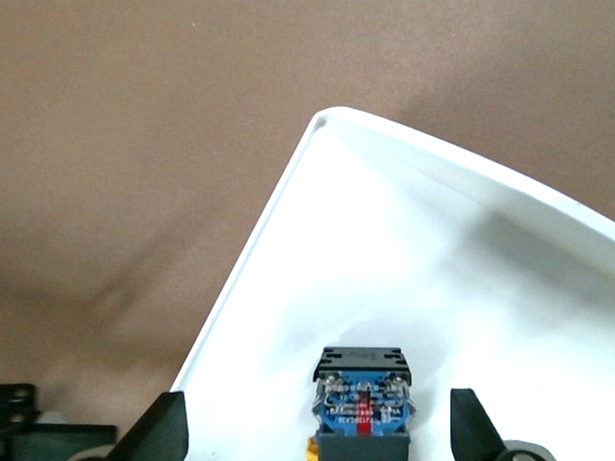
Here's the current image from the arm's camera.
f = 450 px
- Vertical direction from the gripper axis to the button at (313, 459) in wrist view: Down
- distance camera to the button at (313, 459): 165 millimetres
